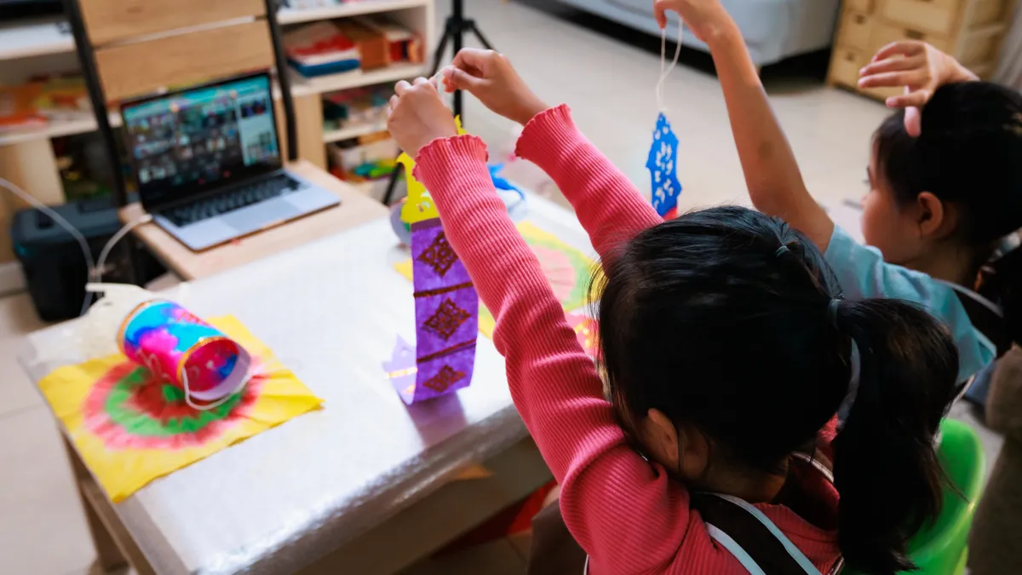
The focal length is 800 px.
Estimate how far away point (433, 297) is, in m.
0.955
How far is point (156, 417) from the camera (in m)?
0.974
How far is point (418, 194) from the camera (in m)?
0.928
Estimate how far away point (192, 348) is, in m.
0.993
